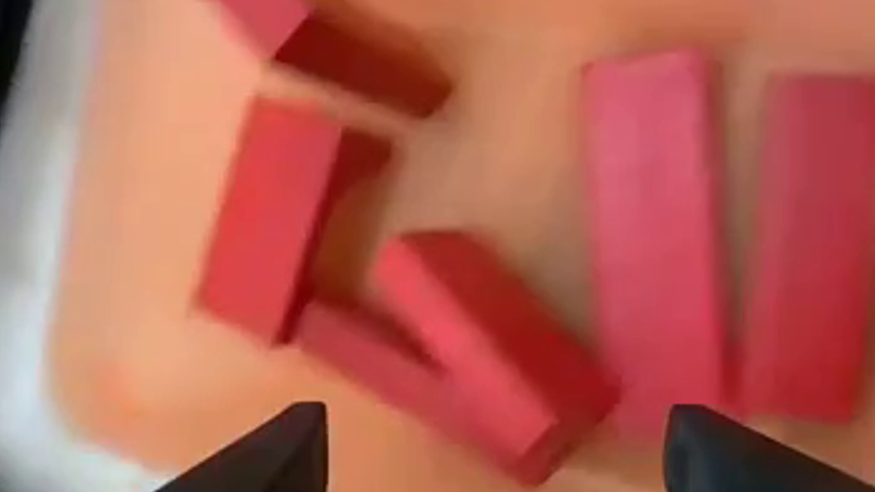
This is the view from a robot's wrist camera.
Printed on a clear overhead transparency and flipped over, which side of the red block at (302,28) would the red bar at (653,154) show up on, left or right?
left
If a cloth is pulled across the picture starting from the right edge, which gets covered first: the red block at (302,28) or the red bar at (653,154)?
the red bar
